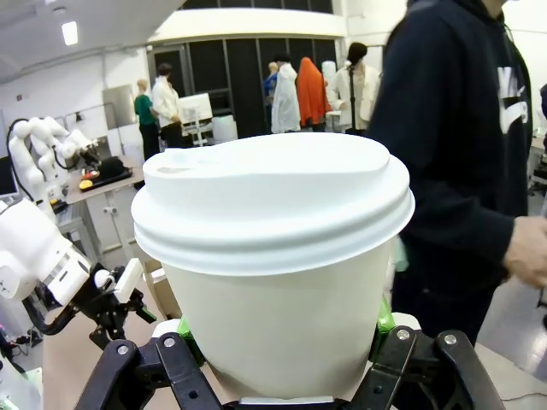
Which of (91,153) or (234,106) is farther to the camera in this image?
(234,106)

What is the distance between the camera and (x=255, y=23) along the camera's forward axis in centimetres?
601.7

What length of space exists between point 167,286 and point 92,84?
19.933ft

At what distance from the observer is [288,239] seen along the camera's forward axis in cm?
6.3

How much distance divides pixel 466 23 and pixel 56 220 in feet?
7.575

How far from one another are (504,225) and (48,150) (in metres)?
2.888

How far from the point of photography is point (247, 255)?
6.5 centimetres

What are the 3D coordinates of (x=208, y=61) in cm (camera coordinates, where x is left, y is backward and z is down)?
(137.0, -602.2, -319.2)

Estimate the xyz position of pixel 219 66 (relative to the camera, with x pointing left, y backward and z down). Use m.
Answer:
(1.167, -6.165, -3.143)

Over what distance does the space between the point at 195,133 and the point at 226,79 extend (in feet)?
6.620

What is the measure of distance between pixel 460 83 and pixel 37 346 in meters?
2.731

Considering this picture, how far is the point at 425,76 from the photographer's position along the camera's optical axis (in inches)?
14.23

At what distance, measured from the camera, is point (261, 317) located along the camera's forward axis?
0.075 metres

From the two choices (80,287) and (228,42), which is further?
(228,42)

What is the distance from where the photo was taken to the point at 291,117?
3.588 meters

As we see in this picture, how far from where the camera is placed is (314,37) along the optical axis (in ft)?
22.340

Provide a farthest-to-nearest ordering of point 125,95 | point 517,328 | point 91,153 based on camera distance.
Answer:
point 125,95, point 91,153, point 517,328

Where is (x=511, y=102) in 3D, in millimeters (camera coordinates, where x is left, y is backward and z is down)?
(-395, -385, -182)

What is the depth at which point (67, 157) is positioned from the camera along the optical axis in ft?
5.831

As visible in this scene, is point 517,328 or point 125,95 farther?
point 125,95

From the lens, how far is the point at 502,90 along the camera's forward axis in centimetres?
36.9

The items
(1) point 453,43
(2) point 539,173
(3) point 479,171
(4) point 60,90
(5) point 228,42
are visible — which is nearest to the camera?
(1) point 453,43

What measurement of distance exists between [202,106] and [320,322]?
17.216 ft
